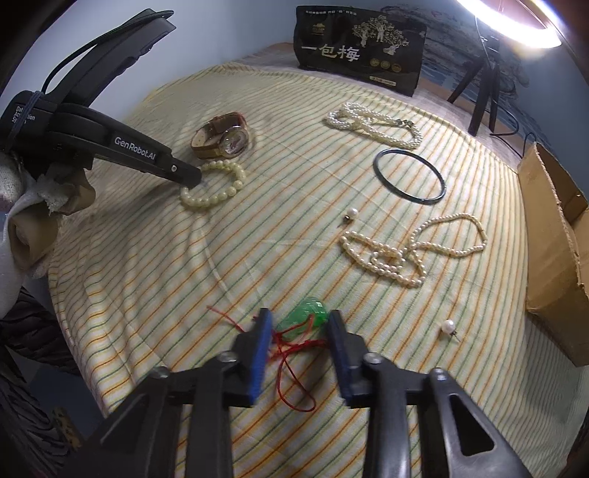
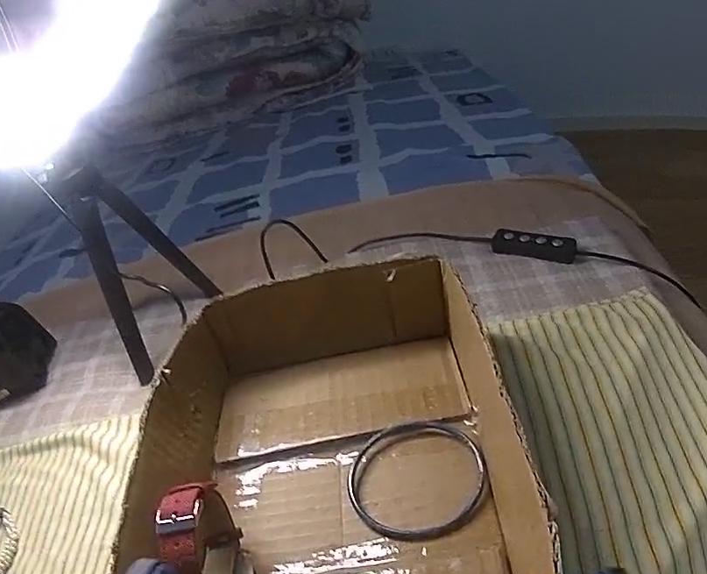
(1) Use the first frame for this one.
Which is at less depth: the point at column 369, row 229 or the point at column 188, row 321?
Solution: the point at column 188, row 321
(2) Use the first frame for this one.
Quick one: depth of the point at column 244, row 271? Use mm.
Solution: 141 mm
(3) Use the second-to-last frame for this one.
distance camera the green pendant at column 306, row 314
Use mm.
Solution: 122 mm
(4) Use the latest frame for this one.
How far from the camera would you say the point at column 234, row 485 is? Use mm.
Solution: 288 mm
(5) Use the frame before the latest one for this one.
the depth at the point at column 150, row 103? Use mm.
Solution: 293 mm
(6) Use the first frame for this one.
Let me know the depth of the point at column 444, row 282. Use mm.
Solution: 130 mm
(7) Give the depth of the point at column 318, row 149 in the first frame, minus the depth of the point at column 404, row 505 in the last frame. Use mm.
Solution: -61 mm
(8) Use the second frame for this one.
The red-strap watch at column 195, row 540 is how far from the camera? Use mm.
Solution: 203 mm
